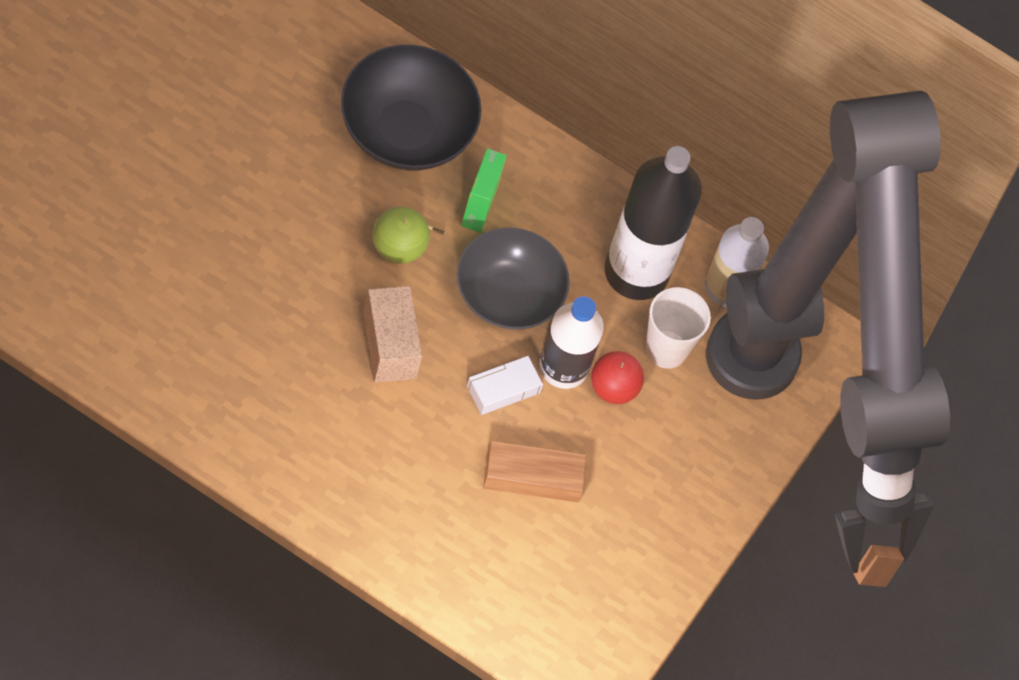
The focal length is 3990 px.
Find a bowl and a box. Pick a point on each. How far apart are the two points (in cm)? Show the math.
Bowl: pixel (513, 278), depth ≈ 524.0 cm
Box: pixel (483, 190), depth ≈ 519.0 cm
Gap across the image ≈ 11.9 cm
Depth gap = 524.0 − 519.0 = 5.0 cm
Distance = √(gap across the image² + depth gap²) = √(11.9² + 5.0²) = 12.9 cm
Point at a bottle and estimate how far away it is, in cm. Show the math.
Position in the image: (571, 343)
Opposite edges: (548, 334), (596, 350)
Size in the image = √((596 − 548)² + (350 − 334)²) = 51 px
Actual size ≈ 6.5 cm
Distance = focal length × actual size ÷ size in the image = 3990 × 6.5 ÷ 51 = 508.5 cm
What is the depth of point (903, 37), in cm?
534.0
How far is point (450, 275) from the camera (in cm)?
523.4
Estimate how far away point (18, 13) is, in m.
5.32
